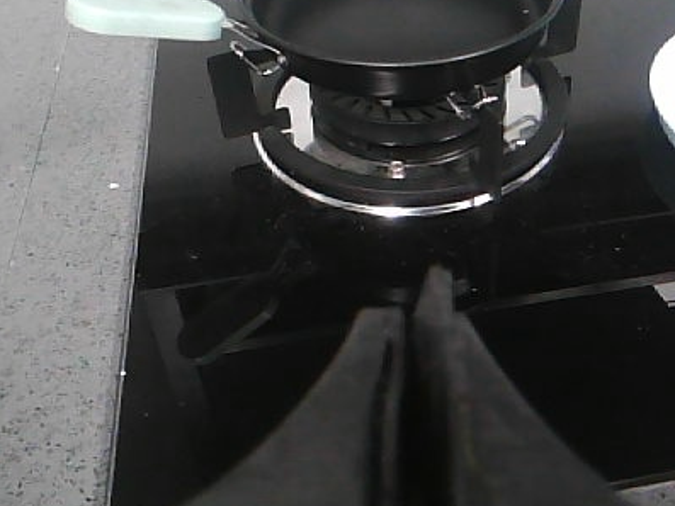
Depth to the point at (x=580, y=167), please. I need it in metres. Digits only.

0.427

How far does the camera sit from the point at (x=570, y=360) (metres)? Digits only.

0.343

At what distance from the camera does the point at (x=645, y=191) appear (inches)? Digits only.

16.2

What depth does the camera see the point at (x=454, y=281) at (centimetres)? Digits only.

37.8

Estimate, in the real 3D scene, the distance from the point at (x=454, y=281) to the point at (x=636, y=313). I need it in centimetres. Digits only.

8.1

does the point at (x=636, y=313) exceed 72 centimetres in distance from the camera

Nope

